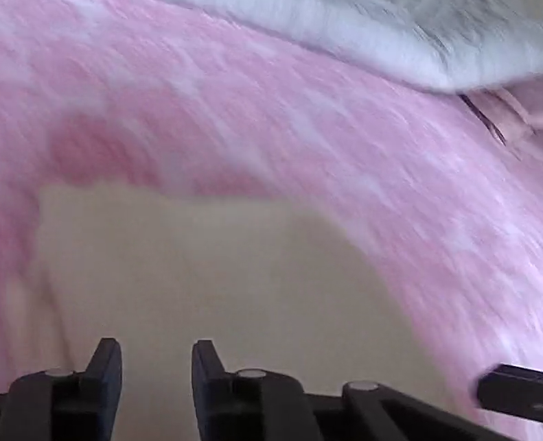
Out of the spot at pixel (352, 124) and the spot at pixel (328, 74), which is closer in? Tell me briefly.
Answer: Closer: the spot at pixel (352, 124)
Between the spot at pixel (474, 283) and the spot at pixel (534, 411), which is further from where the shot was taken? Answer in a sentence.
Answer: The more distant is the spot at pixel (474, 283).
What's the camera depth reading for the spot at pixel (336, 31)? I need it in millimeters. Answer in a sentence.
Answer: It's roughly 816mm from the lens.
If I drew a straight line from the spot at pixel (534, 411) to the spot at pixel (336, 31), how long would it be? I need it in millimeters. Tell me briefly.
Answer: Just about 703mm.
Determine whether the spot at pixel (483, 437) or the spot at pixel (10, 127) is closer to the camera. Answer in a sentence.
Answer: I'd say the spot at pixel (483, 437).
Distance of the spot at pixel (352, 124) relative to the spot at pixel (474, 283)? I need it in millimeters. Tell me briefly.
Answer: Straight line: 266mm.
Now find how far the spot at pixel (483, 437) is from the spot at pixel (10, 127). I need it in millimeters. Tell me briefly.
Answer: Just about 377mm.
